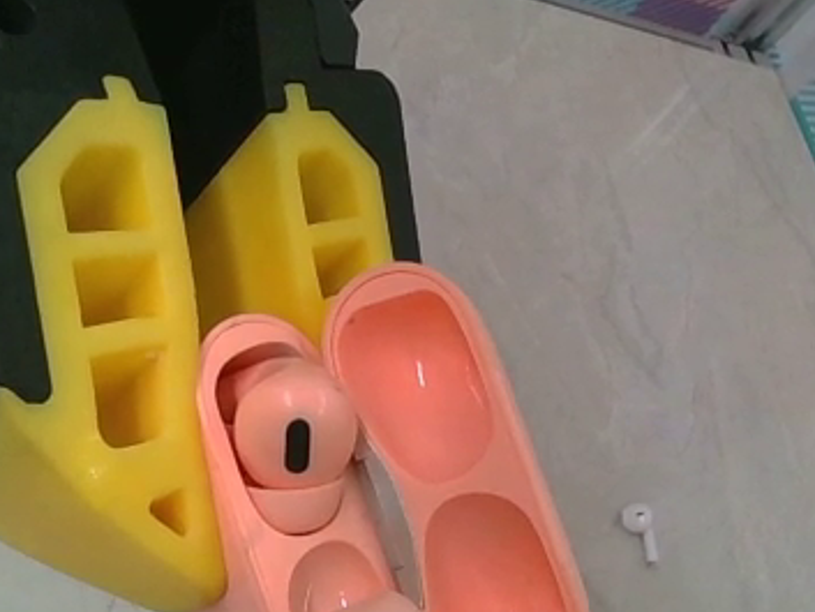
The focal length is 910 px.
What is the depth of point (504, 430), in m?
0.113
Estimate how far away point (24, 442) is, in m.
0.096
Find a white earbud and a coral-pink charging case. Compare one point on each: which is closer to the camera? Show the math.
White earbud: at (638, 513), depth ~ 48.4 cm
Coral-pink charging case: at (407, 345), depth ~ 12.0 cm
Compare the depths: 12.0 < 48.4
Answer: coral-pink charging case
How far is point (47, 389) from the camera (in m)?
0.097
